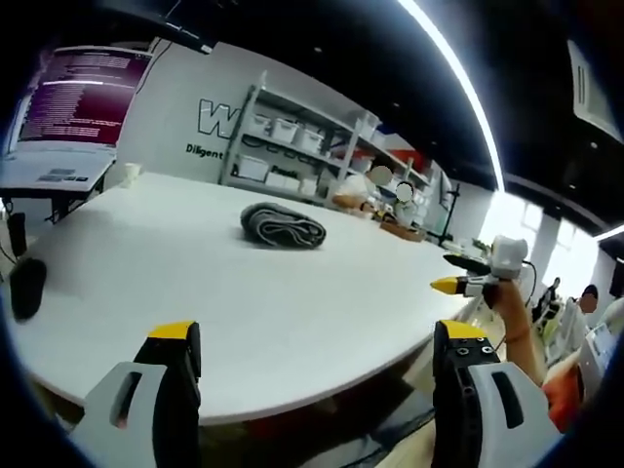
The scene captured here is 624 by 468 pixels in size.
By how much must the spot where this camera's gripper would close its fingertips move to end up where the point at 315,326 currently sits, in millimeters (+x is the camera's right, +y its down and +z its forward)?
(2, 74, 135)

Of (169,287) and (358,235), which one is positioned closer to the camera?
(169,287)

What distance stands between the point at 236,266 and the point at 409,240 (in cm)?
131.8

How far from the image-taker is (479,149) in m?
3.09

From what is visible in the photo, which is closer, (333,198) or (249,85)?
(333,198)

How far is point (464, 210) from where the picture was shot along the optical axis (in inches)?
192.43

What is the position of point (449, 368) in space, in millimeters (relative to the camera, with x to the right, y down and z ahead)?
(59, 59, 62)

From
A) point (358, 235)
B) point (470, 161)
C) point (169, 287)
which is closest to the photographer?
point (169, 287)

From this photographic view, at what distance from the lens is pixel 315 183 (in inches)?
117.77

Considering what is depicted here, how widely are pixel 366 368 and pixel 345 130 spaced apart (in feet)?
10.07

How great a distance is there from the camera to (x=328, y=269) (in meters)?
0.46

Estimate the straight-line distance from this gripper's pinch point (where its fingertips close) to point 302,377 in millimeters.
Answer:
103

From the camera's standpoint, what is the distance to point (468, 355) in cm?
6.3

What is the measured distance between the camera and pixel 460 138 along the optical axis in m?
3.11

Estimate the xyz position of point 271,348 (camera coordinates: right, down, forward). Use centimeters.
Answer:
(-4.8, 12.5, 19.7)

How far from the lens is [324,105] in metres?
2.92

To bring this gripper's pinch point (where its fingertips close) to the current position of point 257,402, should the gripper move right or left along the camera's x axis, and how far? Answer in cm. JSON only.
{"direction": "left", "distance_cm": 4.6}

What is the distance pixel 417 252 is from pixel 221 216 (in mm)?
997

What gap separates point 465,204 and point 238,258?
6.47 m

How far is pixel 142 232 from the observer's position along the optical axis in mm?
306

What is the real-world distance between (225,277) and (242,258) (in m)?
0.08

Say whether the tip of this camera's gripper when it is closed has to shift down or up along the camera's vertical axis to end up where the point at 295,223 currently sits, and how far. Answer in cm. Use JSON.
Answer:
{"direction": "up", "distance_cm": 7.5}

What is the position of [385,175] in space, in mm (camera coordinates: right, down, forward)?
(637, -537, 1764)

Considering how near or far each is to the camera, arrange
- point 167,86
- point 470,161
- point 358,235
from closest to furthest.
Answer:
point 358,235 → point 167,86 → point 470,161

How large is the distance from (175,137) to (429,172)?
534.9 centimetres

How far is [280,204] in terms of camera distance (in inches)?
44.93

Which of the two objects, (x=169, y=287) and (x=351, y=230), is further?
(x=351, y=230)
